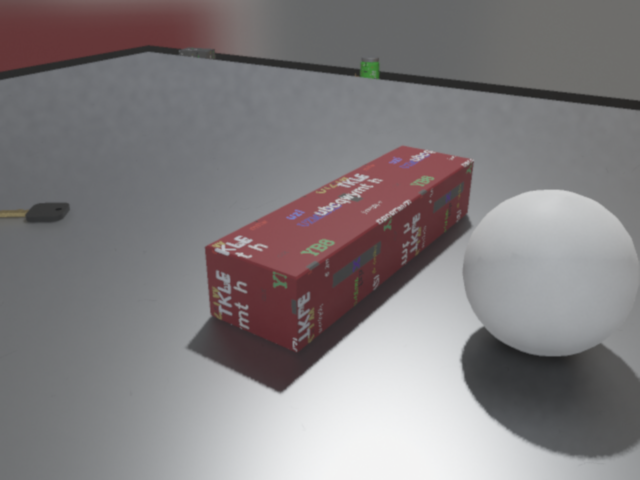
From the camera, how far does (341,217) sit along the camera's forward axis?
0.958ft

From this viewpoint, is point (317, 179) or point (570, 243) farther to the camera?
point (317, 179)

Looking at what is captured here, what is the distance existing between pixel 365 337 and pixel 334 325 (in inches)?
0.63

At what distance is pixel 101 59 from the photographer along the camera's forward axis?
5309 millimetres

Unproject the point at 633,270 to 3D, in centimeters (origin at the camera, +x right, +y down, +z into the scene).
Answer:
(11.5, 1.1, 22.6)

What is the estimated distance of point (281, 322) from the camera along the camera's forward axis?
25.4cm

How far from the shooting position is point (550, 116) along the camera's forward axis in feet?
1.980

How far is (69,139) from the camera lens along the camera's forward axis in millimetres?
526

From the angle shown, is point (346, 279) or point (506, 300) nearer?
point (506, 300)

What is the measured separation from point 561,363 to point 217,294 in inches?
5.79

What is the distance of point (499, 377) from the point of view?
9.54 inches

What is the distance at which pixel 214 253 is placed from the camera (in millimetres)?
263

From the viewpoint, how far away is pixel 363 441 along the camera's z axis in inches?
8.31

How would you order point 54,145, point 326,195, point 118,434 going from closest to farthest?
1. point 118,434
2. point 326,195
3. point 54,145

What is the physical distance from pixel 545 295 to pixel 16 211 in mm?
313

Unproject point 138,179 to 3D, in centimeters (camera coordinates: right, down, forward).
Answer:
(-12.9, -4.3, 43.9)

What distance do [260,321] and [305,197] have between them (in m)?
0.079
